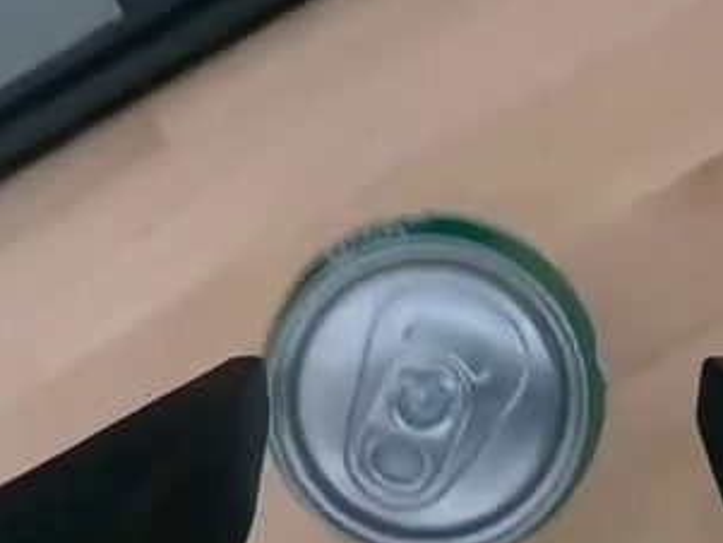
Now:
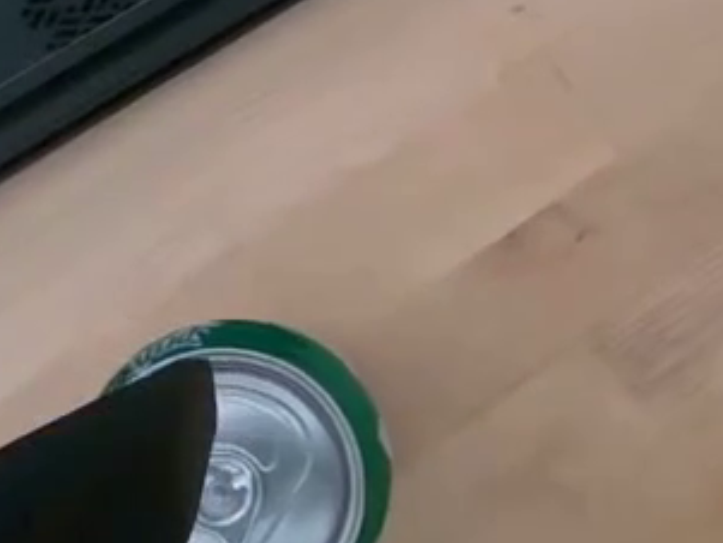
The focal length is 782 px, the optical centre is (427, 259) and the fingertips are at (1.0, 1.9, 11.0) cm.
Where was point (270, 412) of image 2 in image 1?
[484, 317]
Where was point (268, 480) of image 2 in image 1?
[478, 391]
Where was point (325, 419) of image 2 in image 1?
[545, 329]
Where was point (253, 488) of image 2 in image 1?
[462, 399]
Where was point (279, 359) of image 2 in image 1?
[502, 258]
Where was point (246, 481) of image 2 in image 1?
[455, 389]
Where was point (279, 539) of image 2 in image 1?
[487, 458]
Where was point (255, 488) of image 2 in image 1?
[465, 399]
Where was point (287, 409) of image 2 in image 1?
[503, 315]
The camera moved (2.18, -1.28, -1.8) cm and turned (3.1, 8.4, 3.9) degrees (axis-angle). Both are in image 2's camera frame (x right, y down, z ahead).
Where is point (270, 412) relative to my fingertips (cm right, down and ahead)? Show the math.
Match in image 1: (484, 317)
Lens distortion: small
Corrected for the turn = (484, 317) rotated by (-3.1, -8.4, -3.9) degrees = (374, 360)
Parallax in x = 374 - 270 = 104 px
Pixels from centre = 374 - 427 = -53 px
Depth = (focal length * move right - pixels from centre * move ahead) / parallax = (782 * 2.18 - (-53) * (-1.8)) / 104 = (1704.76 - 95.4) / 104 = 1609.36 / 104 = 15.5 cm
Right of the camera = (x - centre x) * depth / focal length = (270 - 427) * 15.5 / 782 = -3.1 cm
Down from the camera = (y - centre y) * depth / focal length = (412 - 259) * 15.5 / 782 = 3.0 cm
Offset = (right, down, depth) - fingertips = (-3.1, 3.0, 15.5) - (1.0, 1.9, 11.0) = (-4.1, 1.1, 4.5) cm
Between the fingers? no
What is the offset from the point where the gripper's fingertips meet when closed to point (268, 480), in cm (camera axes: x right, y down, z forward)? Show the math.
Match in image 1: (478, 391)
Lens distortion: small
Corrected for the turn = (478, 391) rotated by (-3.1, -8.4, -3.9) degrees = (374, 435)
Parallax in x = 374 - 268 = 106 px
Pixels from centre = 374 - 427 = -53 px
Depth = (focal length * move right - pixels from centre * move ahead) / parallax = (782 * 2.18 - (-53) * (-1.8)) / 106 = (1704.76 - 95.4) / 106 = 1609.36 / 106 = 15.2 cm
Right of the camera = (x - centre x) * depth / focal length = (268 - 427) * 15.2 / 782 = -3.1 cm
Down from the camera = (y - centre y) * depth / focal length = (480 - 259) * 15.2 / 782 = 4.3 cm
Offset = (right, down, depth) - fingertips = (-3.1, 4.3, 15.2) - (1.0, 1.9, 11.0) = (-4.1, 2.4, 4.2) cm
Between the fingers? no
